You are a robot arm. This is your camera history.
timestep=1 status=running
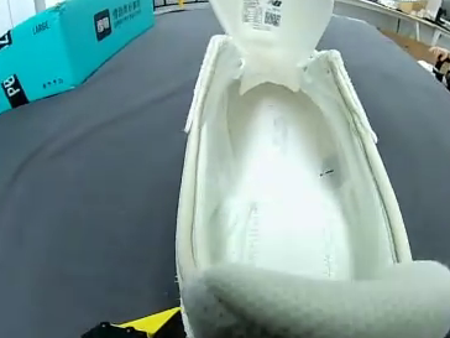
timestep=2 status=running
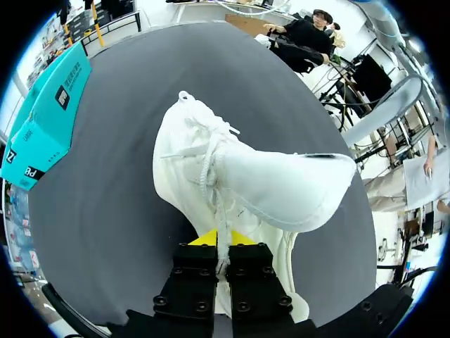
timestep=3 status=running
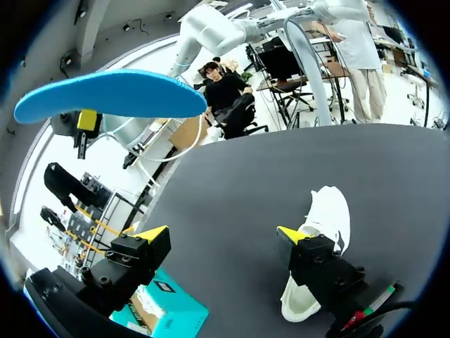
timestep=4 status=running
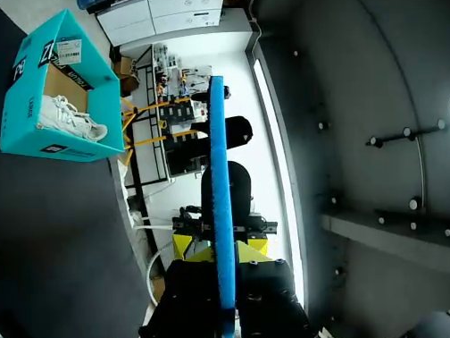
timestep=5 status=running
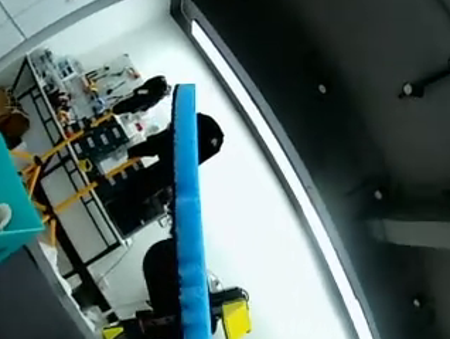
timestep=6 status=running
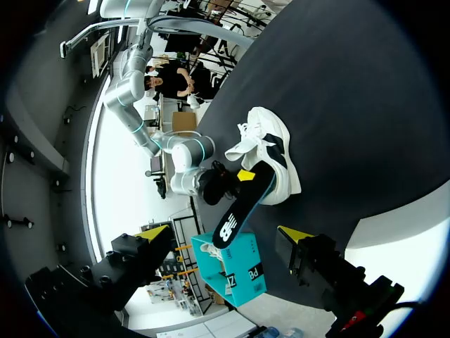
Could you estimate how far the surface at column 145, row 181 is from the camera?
3029 mm
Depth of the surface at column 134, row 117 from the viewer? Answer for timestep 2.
242 mm
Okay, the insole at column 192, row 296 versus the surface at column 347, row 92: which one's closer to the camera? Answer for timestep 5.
The insole at column 192, row 296
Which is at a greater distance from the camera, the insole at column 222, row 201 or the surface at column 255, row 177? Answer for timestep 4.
The surface at column 255, row 177
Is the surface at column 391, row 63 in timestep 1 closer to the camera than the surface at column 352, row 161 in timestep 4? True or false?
True
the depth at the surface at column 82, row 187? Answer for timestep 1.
212 mm
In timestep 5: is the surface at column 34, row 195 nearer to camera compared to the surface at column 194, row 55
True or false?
True
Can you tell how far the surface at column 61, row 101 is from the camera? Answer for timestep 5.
2687 mm
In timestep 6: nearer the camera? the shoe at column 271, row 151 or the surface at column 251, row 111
The shoe at column 271, row 151
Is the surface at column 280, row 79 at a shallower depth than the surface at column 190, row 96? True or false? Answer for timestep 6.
True
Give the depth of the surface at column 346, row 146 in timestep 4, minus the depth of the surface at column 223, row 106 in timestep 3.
704 mm
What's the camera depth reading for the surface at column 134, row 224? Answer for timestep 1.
180 mm
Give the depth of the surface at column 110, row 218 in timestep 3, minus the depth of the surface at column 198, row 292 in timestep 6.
-497 mm
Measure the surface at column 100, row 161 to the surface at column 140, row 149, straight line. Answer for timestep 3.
889 mm
